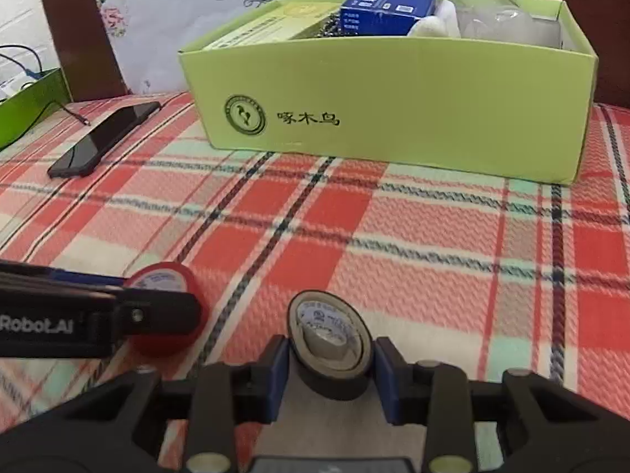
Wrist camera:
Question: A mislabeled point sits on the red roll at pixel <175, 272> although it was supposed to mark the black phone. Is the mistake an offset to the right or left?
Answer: Right

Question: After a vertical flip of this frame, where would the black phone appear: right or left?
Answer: Left

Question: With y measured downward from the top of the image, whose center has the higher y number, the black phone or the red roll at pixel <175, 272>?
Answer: The red roll

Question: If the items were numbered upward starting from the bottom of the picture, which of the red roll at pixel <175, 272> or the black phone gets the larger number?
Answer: The black phone

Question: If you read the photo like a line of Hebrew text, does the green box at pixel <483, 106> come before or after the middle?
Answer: Before

